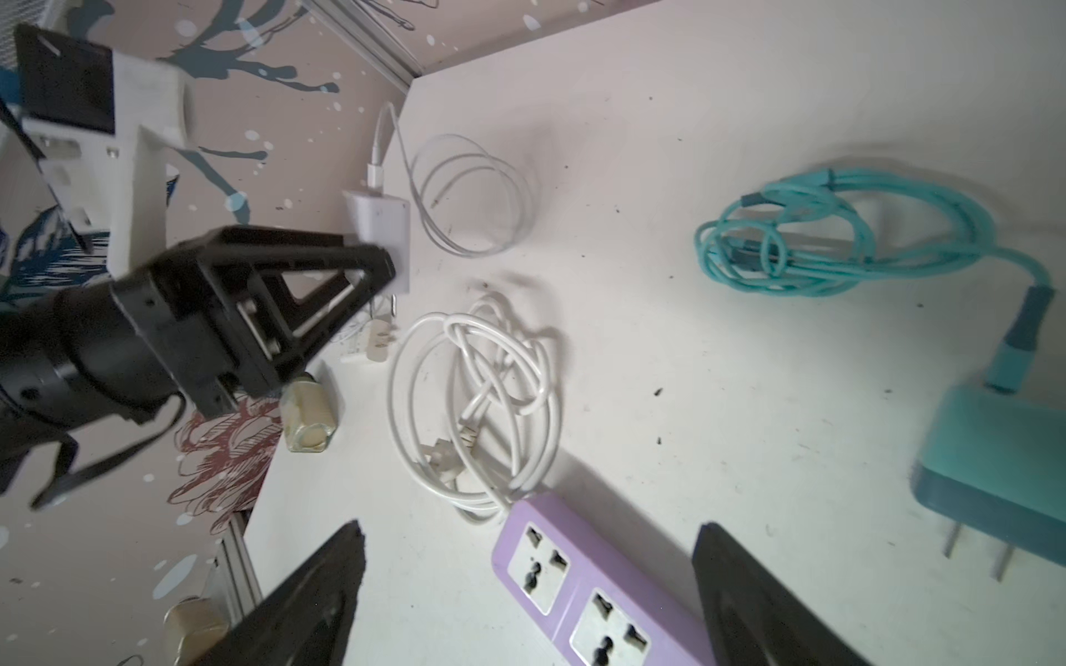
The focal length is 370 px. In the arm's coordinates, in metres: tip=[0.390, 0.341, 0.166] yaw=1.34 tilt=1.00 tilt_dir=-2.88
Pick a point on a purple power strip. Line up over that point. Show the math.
Purple power strip: pixel (549, 553)
Spot straight below the gripper: (692, 514)
Gap right in the image ≈ -0.073 m
Gap up in the image ≈ -0.020 m
Image right, in the arm's axes = (cos(yaw), sin(yaw)) = (cos(1.34), sin(1.34)) = (0.229, 0.973)
Image up, in the arm's axes = (-sin(yaw), cos(yaw)) = (-0.973, 0.229)
Move = gap right × image right + gap up × image up = -0.073 × (0.229, 0.973) + (-0.020) × (-0.973, 0.229) = (0.003, -0.076) m
Goal = tip + move = (0.390, 0.341) + (0.003, -0.076) = (0.393, 0.265) m
Distance to move = √(0.003² + (-0.076)²) = 0.076 m
Lined up to begin with (within 0.02 m)? 0.076 ≥ 0.02, so no
